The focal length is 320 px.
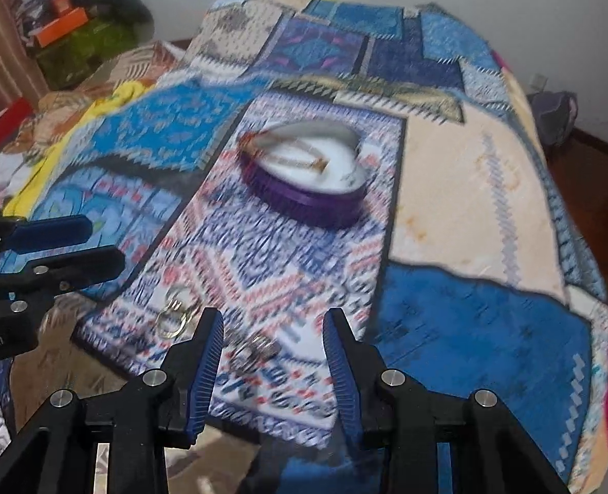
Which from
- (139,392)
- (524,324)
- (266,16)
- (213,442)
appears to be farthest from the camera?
(266,16)

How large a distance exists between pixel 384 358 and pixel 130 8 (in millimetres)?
1913

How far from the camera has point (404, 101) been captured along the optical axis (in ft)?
1.113

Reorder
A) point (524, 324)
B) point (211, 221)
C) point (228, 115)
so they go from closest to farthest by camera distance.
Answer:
point (524, 324), point (211, 221), point (228, 115)

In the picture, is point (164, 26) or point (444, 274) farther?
point (164, 26)

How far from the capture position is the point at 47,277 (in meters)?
0.100

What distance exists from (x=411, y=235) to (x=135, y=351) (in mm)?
202

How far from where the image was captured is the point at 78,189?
0.821 feet

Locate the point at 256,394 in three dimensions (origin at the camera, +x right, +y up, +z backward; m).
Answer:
(-0.022, -0.073, -0.143)

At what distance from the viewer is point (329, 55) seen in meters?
0.527

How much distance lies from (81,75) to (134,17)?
1.475 ft

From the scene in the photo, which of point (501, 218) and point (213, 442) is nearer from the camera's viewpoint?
point (213, 442)

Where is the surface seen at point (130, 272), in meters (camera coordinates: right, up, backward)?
(-0.131, -0.020, -0.216)

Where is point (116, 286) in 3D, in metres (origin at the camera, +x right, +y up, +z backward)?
(-0.138, -0.030, -0.206)

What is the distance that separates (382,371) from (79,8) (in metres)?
1.785

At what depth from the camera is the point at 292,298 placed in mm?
187

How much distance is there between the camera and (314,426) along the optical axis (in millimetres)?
125

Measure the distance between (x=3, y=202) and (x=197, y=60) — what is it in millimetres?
582

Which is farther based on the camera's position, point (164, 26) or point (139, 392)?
point (164, 26)

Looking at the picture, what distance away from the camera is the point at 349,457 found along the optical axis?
11.1cm

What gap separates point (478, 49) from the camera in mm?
560

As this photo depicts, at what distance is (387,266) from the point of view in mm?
204
